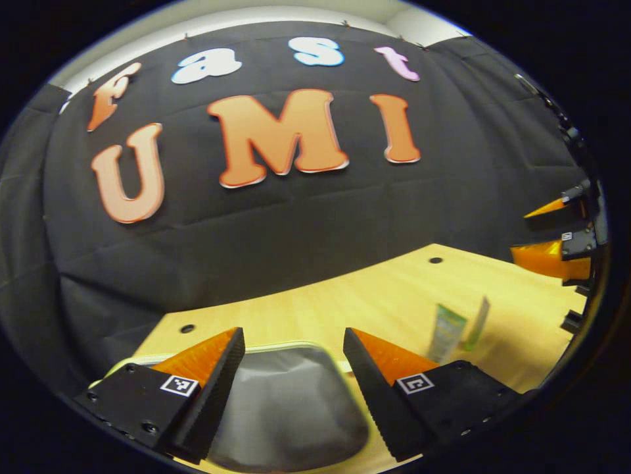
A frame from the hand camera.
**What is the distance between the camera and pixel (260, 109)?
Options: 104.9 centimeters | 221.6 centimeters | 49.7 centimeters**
49.7 centimeters

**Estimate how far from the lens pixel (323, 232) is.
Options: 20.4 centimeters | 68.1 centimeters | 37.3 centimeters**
68.1 centimeters

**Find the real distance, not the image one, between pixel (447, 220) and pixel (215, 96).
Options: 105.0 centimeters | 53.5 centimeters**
105.0 centimeters

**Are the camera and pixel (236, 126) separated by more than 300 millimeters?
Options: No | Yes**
Yes

